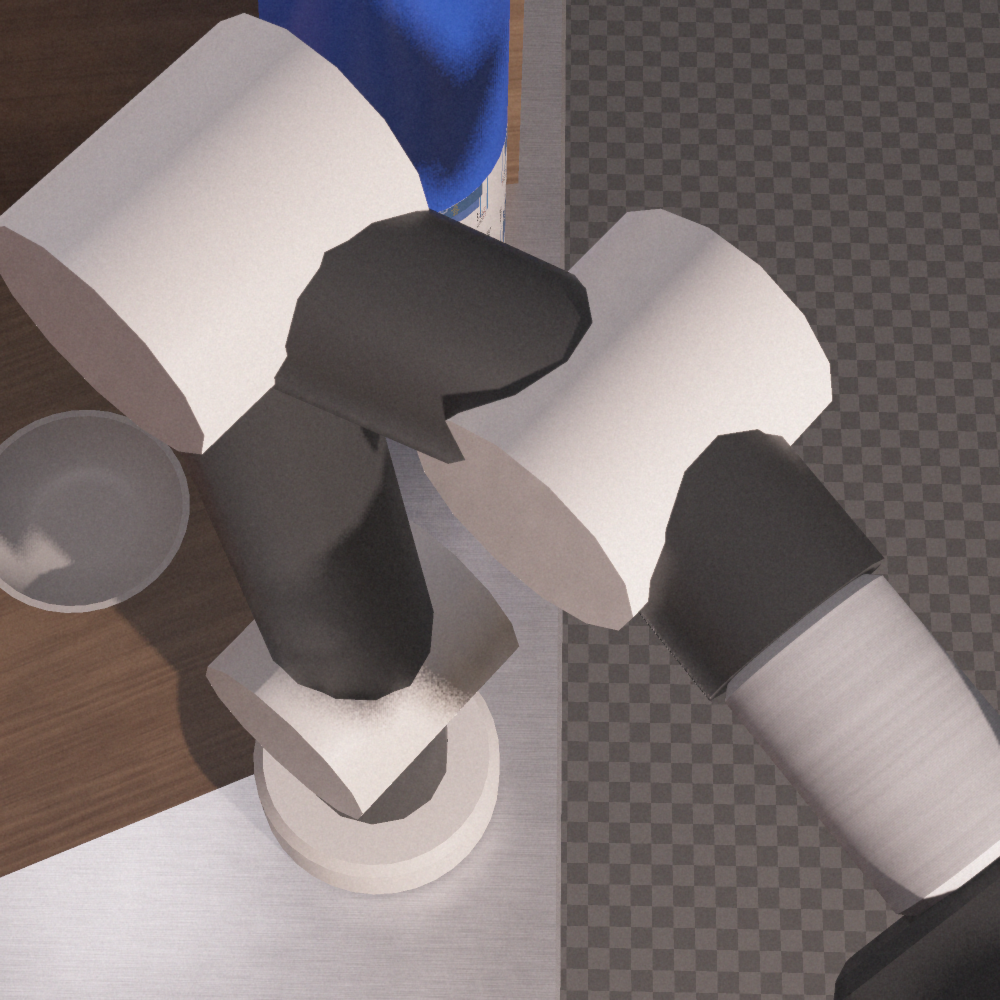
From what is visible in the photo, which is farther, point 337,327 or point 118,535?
point 118,535

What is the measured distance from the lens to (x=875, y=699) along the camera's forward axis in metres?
0.53

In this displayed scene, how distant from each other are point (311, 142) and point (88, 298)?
0.209 ft

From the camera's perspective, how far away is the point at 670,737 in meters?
1.69

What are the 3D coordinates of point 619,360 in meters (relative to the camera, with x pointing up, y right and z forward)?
(0.034, 0.029, 0.537)

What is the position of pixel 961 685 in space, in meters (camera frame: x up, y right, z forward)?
(-0.045, 0.112, 0.538)

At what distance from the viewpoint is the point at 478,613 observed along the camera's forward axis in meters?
0.75

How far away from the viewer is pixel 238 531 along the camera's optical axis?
63.1 centimetres

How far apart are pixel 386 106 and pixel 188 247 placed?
263 mm

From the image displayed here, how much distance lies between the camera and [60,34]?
865 millimetres

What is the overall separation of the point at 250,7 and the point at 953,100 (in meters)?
1.17

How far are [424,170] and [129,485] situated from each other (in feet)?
0.75

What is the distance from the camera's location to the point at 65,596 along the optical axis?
920 millimetres

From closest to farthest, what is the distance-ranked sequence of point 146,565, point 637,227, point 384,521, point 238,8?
point 637,227 < point 384,521 < point 238,8 < point 146,565

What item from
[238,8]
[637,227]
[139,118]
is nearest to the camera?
[139,118]

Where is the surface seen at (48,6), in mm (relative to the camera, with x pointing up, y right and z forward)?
(189, -173, 848)

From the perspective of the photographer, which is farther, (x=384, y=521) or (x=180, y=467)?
(x=180, y=467)

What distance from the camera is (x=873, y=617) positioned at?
536mm

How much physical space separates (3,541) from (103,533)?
4.1 centimetres

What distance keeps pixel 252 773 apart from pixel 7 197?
27.7cm

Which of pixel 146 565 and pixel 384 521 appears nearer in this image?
pixel 384 521

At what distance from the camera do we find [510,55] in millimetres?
920

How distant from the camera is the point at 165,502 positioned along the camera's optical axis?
36.91 inches
